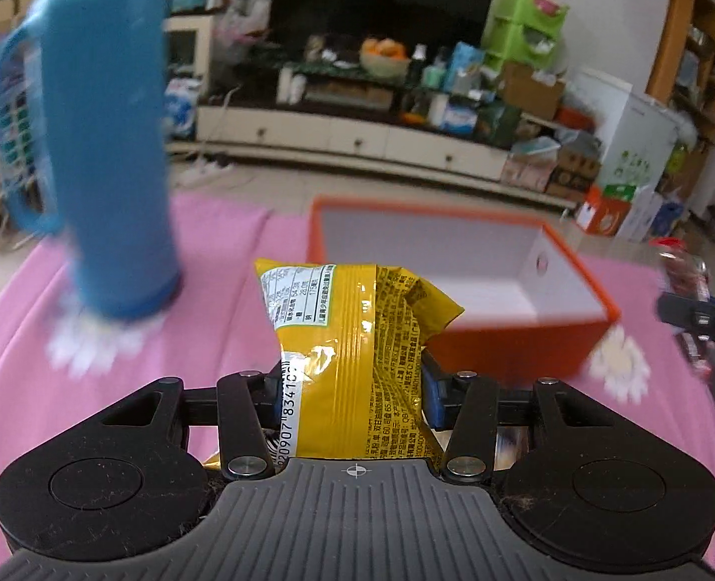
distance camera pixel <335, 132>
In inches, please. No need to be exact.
56 inches
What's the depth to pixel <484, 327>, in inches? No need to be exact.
10 inches
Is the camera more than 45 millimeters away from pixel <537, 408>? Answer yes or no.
yes
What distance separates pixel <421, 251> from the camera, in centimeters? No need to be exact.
41 centimeters
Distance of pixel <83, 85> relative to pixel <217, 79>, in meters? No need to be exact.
1.47 meters
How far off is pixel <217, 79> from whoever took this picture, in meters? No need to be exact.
1.36 meters
